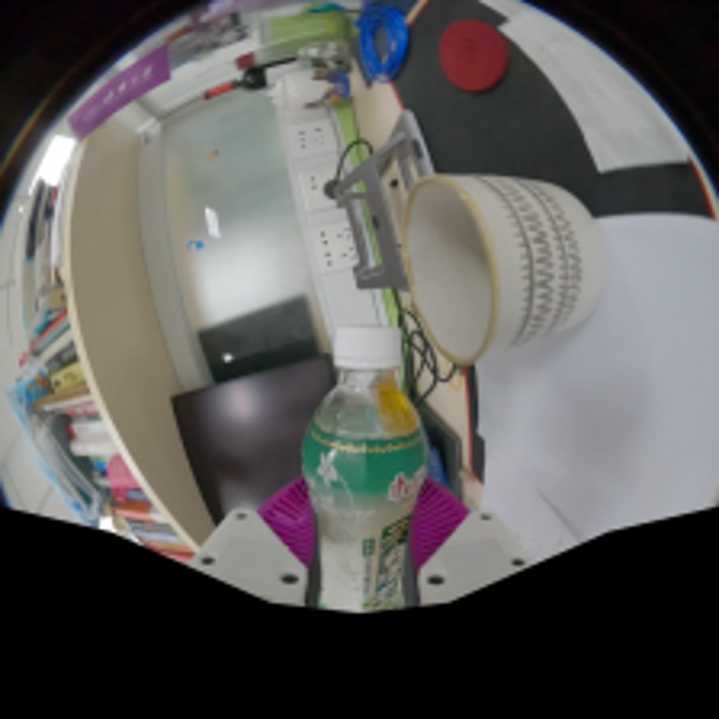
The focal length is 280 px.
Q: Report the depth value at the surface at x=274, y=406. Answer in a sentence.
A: The range from the camera to the surface at x=274, y=406 is 45.5 cm.
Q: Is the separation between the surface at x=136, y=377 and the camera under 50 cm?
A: Yes
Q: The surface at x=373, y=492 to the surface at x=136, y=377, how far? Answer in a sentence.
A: The actual distance between the surface at x=373, y=492 and the surface at x=136, y=377 is close to 43.6 cm.
